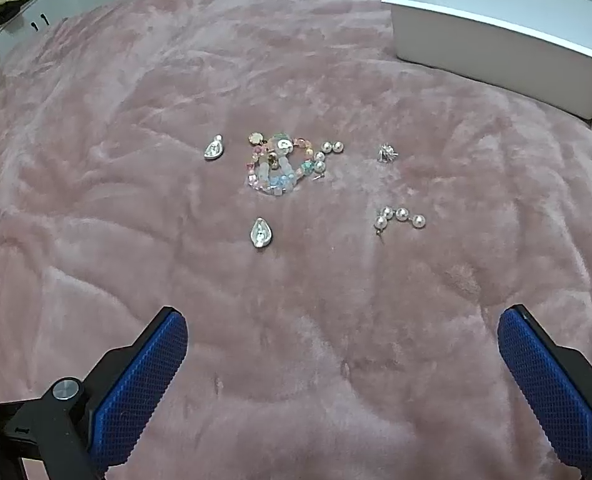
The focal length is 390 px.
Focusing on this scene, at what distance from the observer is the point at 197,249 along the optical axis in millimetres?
353

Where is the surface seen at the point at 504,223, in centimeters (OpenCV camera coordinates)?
(18.4, -1.1, 30.6)

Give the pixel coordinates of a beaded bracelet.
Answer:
(282,161)

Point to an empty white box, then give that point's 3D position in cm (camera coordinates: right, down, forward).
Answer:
[507,50], at (23.5, -21.1, 34.5)

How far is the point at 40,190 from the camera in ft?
1.342

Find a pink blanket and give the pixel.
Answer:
(146, 303)

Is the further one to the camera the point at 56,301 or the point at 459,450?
the point at 56,301

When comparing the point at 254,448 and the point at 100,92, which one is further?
the point at 100,92

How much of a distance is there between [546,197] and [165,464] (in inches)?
16.05

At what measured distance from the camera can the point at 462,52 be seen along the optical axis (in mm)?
392

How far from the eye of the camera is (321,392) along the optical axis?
10.96 inches

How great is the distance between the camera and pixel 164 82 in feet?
1.623

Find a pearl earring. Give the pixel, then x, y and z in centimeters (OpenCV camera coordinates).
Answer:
(398, 217), at (9.2, -2.0, 33.7)

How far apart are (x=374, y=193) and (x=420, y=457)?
0.775 ft

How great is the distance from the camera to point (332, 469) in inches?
9.65

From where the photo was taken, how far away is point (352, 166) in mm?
379

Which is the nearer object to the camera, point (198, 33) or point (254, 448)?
point (254, 448)

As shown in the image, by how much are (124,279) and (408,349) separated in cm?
26.1

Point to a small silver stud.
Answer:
(385, 153)

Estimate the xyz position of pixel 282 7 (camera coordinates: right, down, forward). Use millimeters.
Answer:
(-34, -409, 591)

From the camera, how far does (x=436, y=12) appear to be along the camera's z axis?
14.27 inches

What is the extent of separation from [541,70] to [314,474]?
1.499 feet
